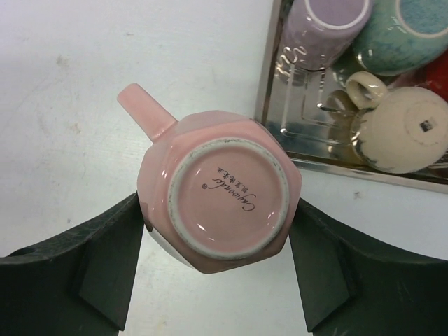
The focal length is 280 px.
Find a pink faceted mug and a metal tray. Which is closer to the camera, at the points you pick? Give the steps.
Pink faceted mug: at (220, 192), depth ≈ 10.8 cm
Metal tray: at (297, 136), depth ≈ 37.8 cm
Comparison: 10.8 < 37.8
Closer to the camera: pink faceted mug
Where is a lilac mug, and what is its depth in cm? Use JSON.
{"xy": [322, 21], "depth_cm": 29.6}
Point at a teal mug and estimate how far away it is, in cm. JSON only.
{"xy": [413, 29], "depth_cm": 29.7}
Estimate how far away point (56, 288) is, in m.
0.066
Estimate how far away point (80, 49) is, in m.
0.386
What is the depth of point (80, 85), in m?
0.383
